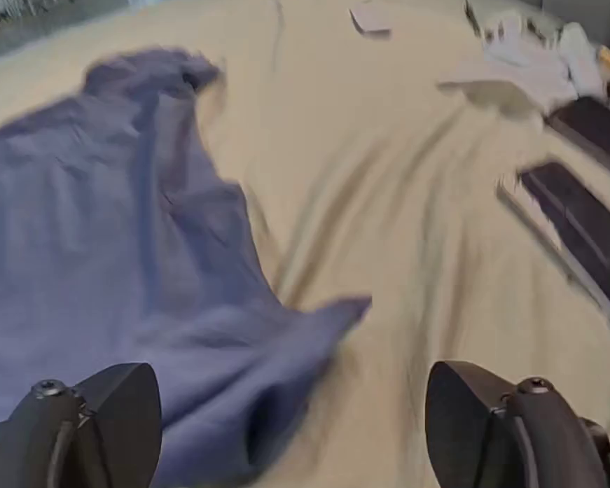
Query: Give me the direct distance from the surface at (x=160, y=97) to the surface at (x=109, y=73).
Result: ~15.0 centimeters
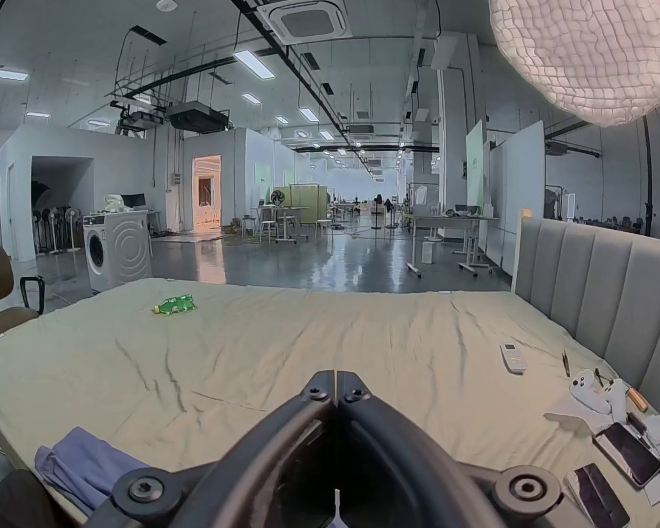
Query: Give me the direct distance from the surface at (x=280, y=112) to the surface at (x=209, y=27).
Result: ~352.1 centimeters
